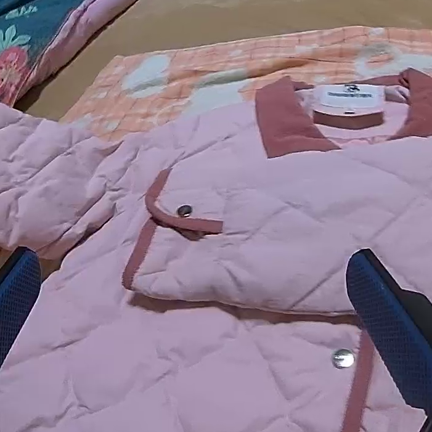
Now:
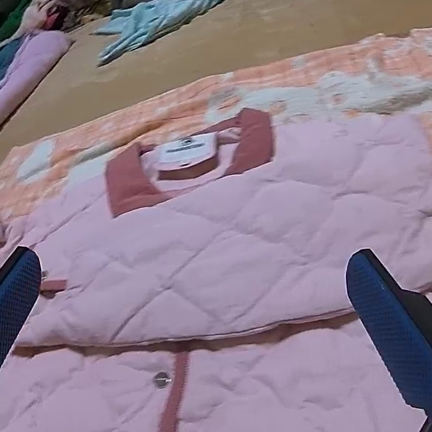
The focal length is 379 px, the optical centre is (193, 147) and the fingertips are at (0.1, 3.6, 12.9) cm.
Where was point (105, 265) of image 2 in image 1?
[279, 211]
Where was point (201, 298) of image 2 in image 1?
[407, 268]
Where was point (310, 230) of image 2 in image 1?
out of view
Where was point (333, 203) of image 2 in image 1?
out of view
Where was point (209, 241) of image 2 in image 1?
[407, 204]
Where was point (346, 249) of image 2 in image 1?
out of view
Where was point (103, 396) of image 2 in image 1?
[271, 374]
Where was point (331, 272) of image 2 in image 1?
out of view
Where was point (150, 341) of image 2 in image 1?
[341, 311]
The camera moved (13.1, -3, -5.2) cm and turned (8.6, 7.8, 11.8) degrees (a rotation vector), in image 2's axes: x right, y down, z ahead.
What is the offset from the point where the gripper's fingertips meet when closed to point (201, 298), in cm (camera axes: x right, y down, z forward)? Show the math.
In image 1: (407, 268)
Lens distortion: too large to triangulate
Estimated depth ~ 28.1 cm
Right of the camera ~ 0.6 cm
Down from the camera ~ 11.9 cm
From the fingertips = (right, down, depth) - fingertips = (0.6, 11.9, 28.1) - (0.1, 3.6, 12.9) = (0.5, 8.3, 15.2) cm
Is that point where the fingertips would close? no
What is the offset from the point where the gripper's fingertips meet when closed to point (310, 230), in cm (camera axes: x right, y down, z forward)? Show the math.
In image 1: out of view, so can't triangulate
Estimated depth ~ 30.4 cm
Right of the camera ~ 9.9 cm
Down from the camera ~ 7.0 cm
From the fingertips = (right, down, depth) - fingertips = (9.9, 7.0, 30.4) - (0.1, 3.6, 12.9) = (9.8, 3.4, 17.5) cm
Is that point where the fingertips would close? no
